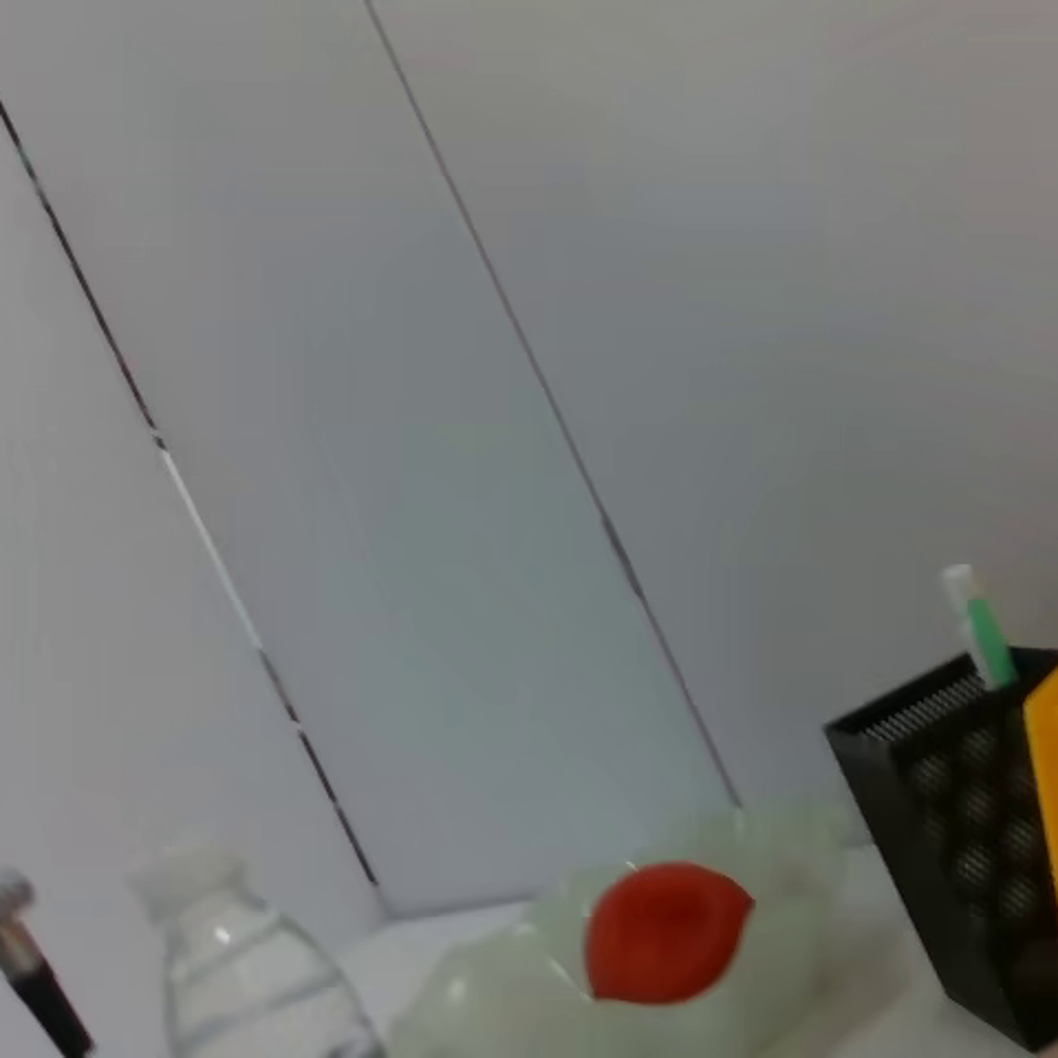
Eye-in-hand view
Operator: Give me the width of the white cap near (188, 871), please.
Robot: 18mm
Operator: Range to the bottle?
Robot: 420mm
